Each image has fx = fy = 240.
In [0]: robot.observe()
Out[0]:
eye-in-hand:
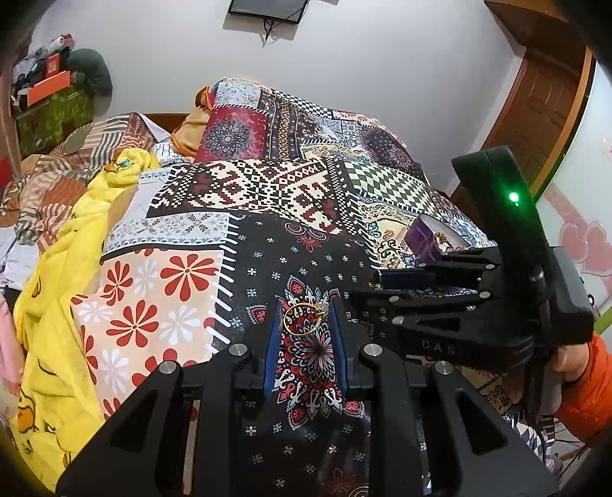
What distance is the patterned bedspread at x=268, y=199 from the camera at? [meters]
About 0.247 metres.

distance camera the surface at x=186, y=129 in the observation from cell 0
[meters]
About 0.514 metres.

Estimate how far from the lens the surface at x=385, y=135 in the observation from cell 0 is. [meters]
About 0.767 metres.

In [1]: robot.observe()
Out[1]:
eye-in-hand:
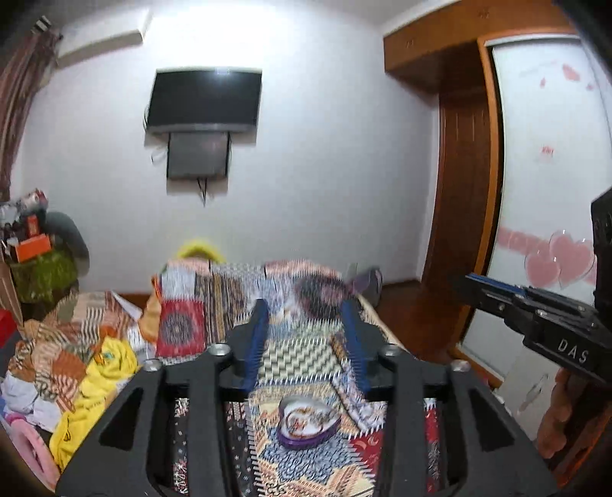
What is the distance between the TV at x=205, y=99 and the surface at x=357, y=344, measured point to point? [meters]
About 1.570 metres.

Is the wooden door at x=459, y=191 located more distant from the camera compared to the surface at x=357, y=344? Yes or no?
Yes.

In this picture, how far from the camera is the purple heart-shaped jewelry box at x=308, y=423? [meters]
About 0.281 metres.

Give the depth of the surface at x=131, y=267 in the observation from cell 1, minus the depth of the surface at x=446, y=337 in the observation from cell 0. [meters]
1.202 metres.

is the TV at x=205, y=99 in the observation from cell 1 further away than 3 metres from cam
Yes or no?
No.

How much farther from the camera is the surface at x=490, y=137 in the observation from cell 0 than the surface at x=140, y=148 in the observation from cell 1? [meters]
0.351 metres.

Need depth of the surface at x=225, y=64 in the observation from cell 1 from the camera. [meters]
About 1.170 metres.

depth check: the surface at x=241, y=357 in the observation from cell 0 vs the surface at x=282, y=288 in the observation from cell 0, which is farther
The surface at x=282, y=288 in the observation from cell 0.

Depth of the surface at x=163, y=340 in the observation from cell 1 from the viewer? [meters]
About 0.570 metres.

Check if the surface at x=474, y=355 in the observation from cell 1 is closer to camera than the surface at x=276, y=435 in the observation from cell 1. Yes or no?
No.

